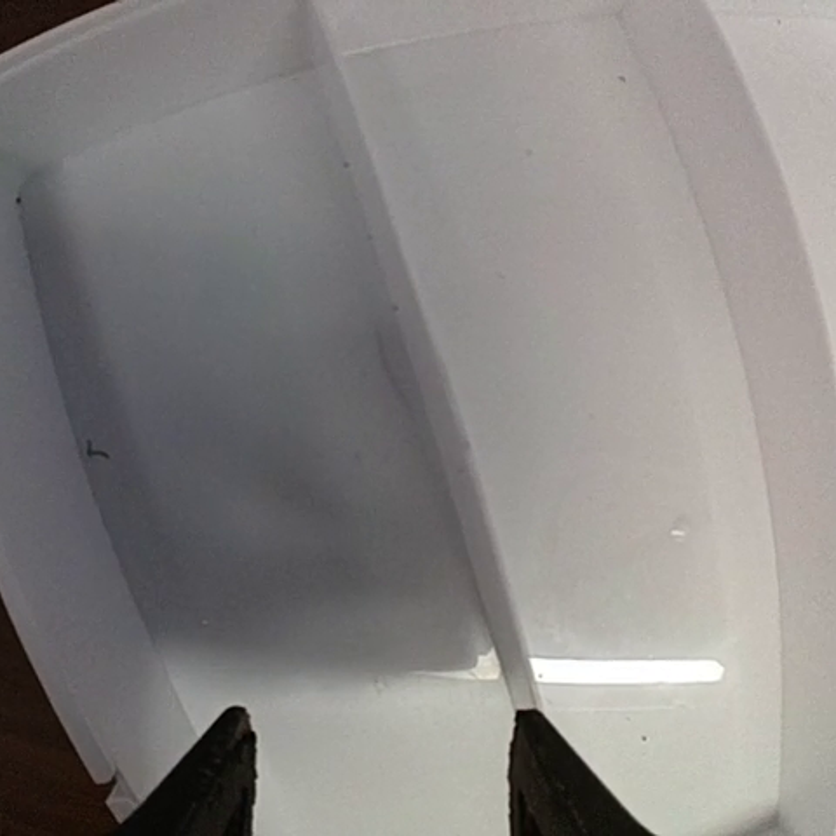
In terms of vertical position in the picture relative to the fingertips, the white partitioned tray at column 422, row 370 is further up.
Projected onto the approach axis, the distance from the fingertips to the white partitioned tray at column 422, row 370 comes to 0.05 m.
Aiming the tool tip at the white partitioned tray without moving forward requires 0.01 m right and 0.05 m up.
